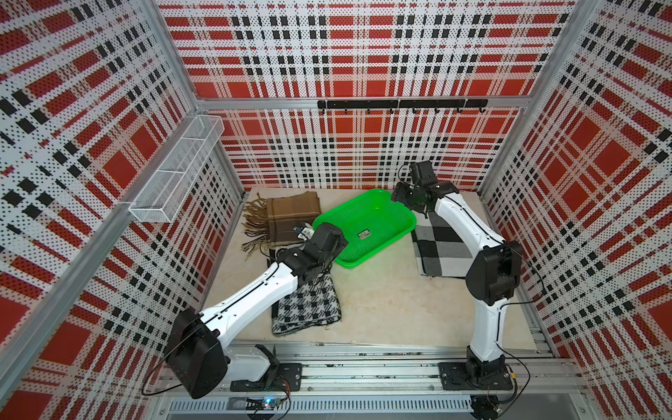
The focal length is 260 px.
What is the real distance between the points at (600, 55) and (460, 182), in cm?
63.1
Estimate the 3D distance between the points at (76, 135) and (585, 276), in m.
1.305
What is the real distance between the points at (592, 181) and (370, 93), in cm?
72.0
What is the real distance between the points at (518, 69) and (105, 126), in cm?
118.8
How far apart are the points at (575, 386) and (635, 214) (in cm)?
51.2
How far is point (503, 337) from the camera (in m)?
0.620
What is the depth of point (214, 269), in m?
1.035
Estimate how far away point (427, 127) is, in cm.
102.4
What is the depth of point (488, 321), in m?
0.585
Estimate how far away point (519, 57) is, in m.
0.822
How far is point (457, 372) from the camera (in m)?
0.750
